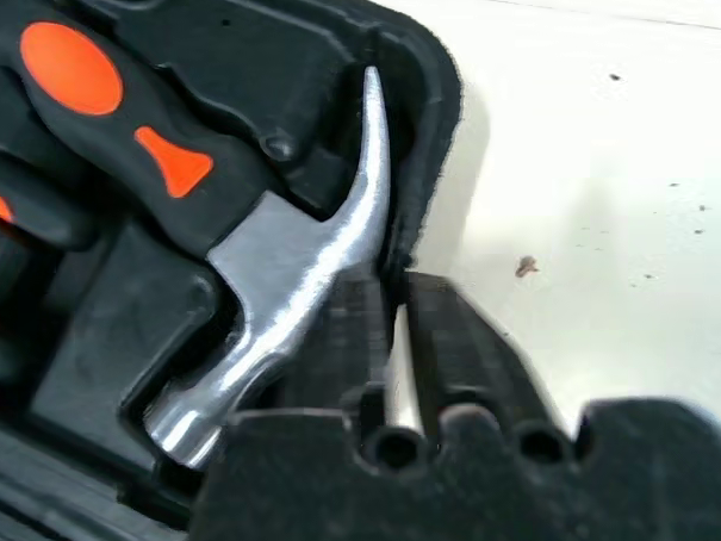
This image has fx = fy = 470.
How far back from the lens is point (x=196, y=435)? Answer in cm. Maybe 11.2 centimeters.
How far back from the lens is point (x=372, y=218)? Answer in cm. Maybe 11.9 centimeters.
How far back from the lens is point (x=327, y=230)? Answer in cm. Maybe 11.8 centimeters.
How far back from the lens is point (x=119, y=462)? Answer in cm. Maybe 11.5 centimeters.
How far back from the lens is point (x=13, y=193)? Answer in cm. Maybe 12.0 centimeters.
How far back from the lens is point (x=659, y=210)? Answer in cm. Maybe 12.8 centimeters.
